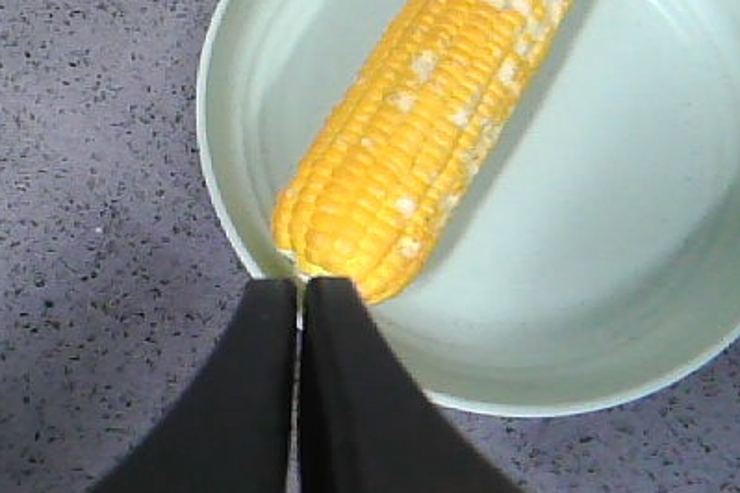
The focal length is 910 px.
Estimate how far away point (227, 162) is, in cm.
26.9
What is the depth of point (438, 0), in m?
0.269
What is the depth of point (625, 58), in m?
0.315
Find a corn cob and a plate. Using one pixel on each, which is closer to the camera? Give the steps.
Corn cob: pixel (390, 164), depth ≈ 23.5 cm
Plate: pixel (625, 228), depth ≈ 29.5 cm
Comparison: 23.5 < 29.5
Closer: corn cob
